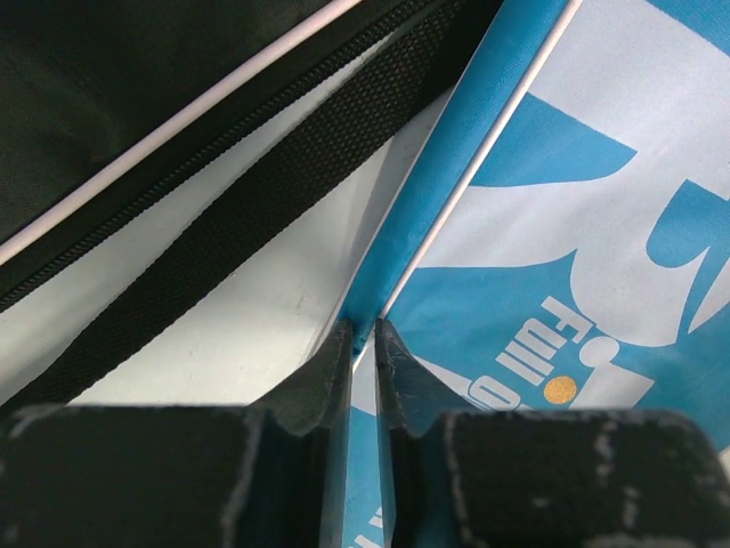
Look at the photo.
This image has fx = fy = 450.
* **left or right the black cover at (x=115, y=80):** left
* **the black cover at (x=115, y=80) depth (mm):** 92
